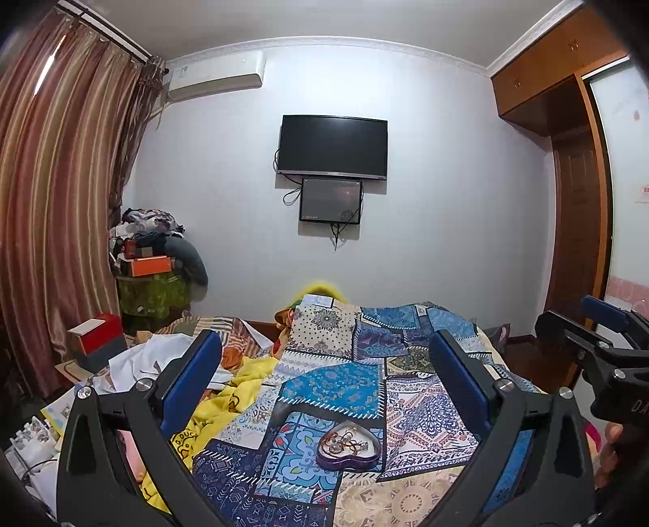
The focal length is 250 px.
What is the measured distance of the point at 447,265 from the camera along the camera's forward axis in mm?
1674

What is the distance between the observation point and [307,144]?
1513mm

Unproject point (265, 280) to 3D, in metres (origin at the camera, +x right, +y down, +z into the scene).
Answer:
(-0.423, 0.136, 1.722)

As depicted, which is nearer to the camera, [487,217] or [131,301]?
[131,301]

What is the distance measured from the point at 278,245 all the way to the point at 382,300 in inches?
32.43

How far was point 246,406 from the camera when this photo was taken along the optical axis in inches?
19.17

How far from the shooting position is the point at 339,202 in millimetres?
1556

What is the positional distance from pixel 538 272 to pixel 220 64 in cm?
322.5

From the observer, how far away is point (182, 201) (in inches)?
64.81

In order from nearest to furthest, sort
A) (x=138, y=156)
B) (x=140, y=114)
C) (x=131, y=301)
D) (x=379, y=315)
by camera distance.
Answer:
1. (x=379, y=315)
2. (x=131, y=301)
3. (x=140, y=114)
4. (x=138, y=156)

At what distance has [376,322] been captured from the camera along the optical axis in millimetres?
951

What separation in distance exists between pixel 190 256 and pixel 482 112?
251.2cm

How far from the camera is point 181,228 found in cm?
154.3

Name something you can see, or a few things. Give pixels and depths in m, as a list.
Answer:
- heart-shaped tin [325,457]: 0.287 m
- quilt [426,414]: 0.365 m
- jewelry [345,440]: 0.329 m

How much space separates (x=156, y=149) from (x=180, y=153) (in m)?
0.296

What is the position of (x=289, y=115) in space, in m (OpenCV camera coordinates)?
(-0.241, -0.999, 1.486)

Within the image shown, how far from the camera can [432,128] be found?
60.20 inches

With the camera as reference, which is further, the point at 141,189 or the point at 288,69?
the point at 141,189
